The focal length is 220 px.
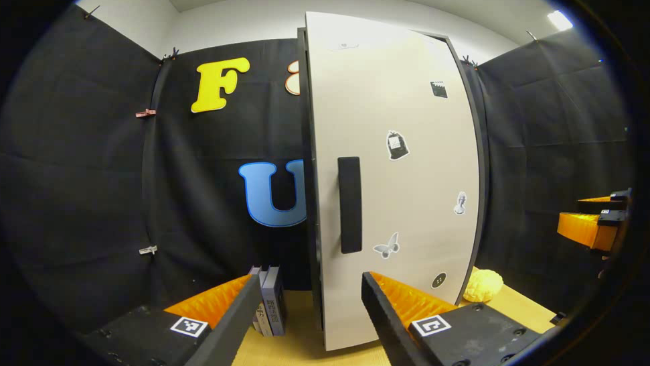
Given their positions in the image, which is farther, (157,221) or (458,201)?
(157,221)

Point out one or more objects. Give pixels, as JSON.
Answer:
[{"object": "cabinet door", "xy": [395, 172]}]

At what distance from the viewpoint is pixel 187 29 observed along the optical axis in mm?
767

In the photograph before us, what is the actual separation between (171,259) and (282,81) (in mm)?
1103

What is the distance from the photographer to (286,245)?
2.814ft

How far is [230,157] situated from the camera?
0.82 m

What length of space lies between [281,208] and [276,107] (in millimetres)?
488

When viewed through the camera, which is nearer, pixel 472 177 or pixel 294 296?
pixel 472 177

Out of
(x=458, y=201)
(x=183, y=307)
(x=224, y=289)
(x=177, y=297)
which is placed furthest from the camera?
(x=177, y=297)

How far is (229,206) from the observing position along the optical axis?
32.66 inches

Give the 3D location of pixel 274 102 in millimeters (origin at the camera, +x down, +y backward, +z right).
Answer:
(-396, -856, -215)

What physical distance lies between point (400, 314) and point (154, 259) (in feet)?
3.64

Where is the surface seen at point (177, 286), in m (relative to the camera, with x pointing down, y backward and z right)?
(0.612, -0.771, -0.724)

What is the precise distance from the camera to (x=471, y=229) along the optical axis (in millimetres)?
360

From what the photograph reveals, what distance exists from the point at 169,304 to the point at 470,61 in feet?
8.01

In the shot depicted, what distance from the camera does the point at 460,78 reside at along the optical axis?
0.35 metres

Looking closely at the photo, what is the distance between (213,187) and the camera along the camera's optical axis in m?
0.82

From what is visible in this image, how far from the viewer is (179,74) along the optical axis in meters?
0.78
